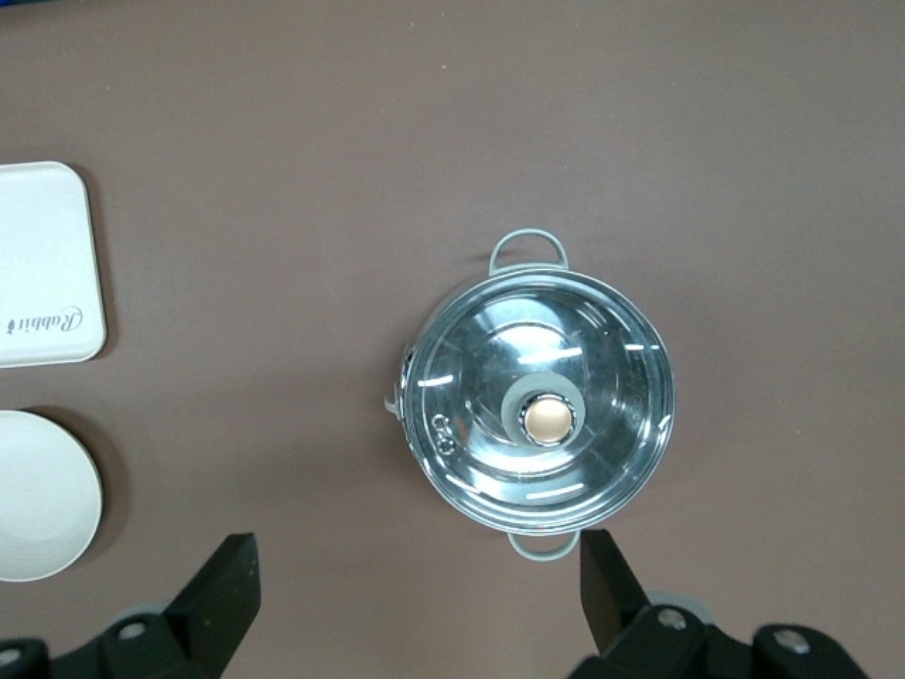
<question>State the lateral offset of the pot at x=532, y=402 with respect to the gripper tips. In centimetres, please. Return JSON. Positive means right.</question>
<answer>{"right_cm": 7.5}</answer>
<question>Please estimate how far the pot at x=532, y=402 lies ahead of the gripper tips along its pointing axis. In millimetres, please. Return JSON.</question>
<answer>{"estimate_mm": 279}</answer>
